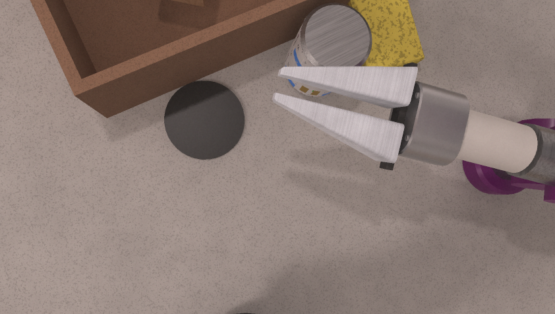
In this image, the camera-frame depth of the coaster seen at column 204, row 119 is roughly 0.524 m.
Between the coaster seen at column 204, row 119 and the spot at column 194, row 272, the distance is 0.176 m.
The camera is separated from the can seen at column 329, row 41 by 0.442 m.
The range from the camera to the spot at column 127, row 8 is 0.524 m.
